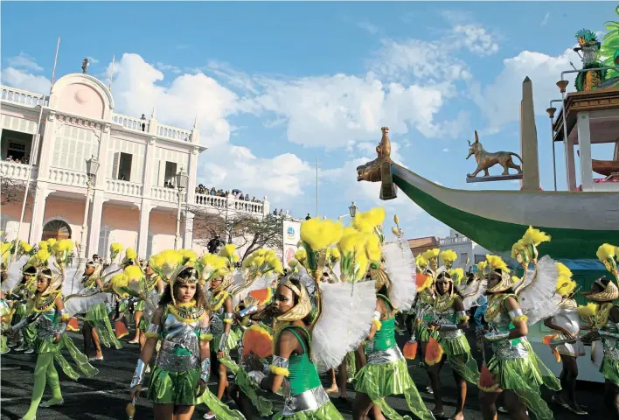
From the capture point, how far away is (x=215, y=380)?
7809 millimetres

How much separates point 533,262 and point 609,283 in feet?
4.85

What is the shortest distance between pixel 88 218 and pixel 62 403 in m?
21.6

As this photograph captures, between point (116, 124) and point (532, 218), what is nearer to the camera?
point (532, 218)

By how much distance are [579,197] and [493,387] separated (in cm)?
516

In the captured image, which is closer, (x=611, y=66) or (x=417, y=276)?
(x=417, y=276)

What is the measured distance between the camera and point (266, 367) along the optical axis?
3.03m

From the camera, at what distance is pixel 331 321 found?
10.3 feet

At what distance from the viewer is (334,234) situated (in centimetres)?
297

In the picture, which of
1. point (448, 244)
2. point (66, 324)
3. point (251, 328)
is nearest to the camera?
point (251, 328)

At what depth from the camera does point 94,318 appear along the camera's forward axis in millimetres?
8711

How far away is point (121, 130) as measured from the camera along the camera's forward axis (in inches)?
1055

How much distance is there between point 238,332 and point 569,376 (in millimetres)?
5235

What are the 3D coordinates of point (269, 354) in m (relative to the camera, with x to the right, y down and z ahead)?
(-0.29, 1.05, 3.15)

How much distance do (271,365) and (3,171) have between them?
25423 mm

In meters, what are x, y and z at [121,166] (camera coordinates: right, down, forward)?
(-11.80, -2.71, 27.27)

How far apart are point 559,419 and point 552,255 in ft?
11.5

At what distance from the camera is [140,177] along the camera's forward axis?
2705cm

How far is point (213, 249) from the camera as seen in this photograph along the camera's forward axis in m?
17.8

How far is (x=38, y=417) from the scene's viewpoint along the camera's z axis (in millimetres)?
5316

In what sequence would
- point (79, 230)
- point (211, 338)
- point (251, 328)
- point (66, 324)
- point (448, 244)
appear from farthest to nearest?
1. point (448, 244)
2. point (79, 230)
3. point (66, 324)
4. point (211, 338)
5. point (251, 328)

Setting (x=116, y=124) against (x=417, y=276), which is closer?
(x=417, y=276)

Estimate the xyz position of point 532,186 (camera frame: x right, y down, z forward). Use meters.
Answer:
(4.33, -0.45, 8.45)
